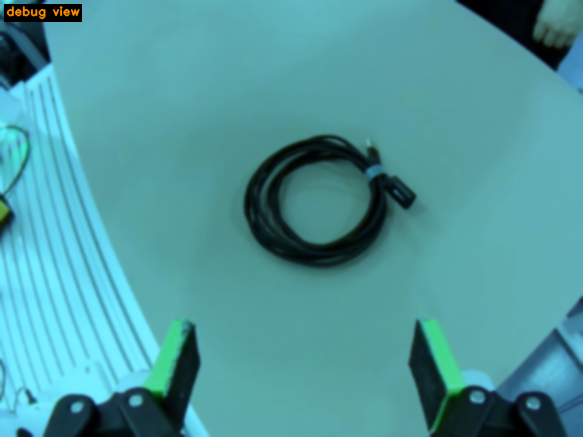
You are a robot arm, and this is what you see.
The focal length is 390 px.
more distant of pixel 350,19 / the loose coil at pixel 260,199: pixel 350,19
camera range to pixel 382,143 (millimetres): 401
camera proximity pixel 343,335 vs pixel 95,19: pixel 343,335
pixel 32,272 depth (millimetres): 574
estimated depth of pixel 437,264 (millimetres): 337
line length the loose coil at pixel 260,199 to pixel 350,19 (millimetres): 320
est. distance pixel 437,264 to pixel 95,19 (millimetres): 756
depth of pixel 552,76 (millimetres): 416
